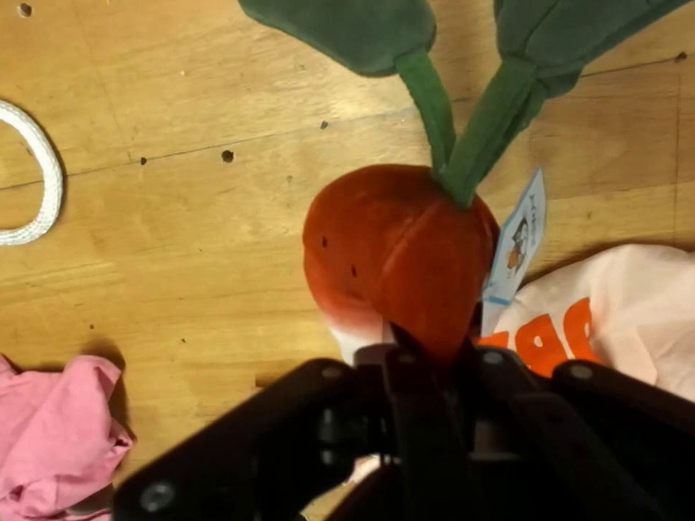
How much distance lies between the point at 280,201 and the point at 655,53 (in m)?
0.252

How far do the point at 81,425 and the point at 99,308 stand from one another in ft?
0.356

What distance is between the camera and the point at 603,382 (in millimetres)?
119

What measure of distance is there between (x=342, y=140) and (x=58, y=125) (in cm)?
22.5

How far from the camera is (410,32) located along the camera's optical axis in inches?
6.01

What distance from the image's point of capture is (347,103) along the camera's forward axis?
1.169ft

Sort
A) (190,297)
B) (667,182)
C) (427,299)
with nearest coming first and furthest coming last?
(427,299) → (667,182) → (190,297)

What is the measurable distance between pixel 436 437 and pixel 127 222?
39.5cm

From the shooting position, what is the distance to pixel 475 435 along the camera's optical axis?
12.9 cm

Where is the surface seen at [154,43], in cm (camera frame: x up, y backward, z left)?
(15.1, -36.3, 13.4)

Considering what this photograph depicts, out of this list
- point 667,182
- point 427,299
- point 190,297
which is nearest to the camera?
point 427,299

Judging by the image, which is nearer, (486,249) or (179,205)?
(486,249)

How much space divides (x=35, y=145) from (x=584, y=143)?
39.4cm

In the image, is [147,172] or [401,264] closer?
[401,264]

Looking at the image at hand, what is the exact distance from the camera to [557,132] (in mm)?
340

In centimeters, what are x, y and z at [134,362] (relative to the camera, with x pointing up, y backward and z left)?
(-9.7, -49.4, 20.2)

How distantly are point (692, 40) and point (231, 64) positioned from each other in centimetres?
27.7

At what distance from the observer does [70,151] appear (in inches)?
16.19

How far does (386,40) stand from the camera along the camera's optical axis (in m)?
0.153

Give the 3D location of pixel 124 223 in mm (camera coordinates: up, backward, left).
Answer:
(30, -431, 185)

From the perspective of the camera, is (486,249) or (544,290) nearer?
(486,249)

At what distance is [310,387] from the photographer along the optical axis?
0.113m

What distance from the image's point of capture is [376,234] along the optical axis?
151 millimetres
